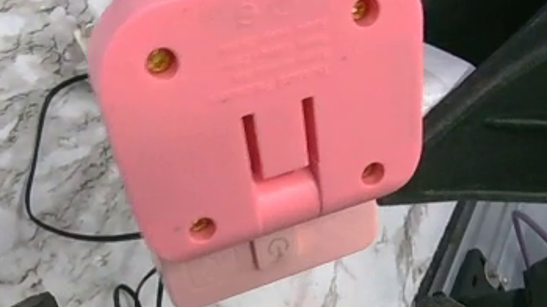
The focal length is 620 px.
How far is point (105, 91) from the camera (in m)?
0.110
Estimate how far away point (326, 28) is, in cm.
11.7
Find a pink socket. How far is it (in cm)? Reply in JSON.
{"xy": [257, 83], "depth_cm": 11.8}
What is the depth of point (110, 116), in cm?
11.2
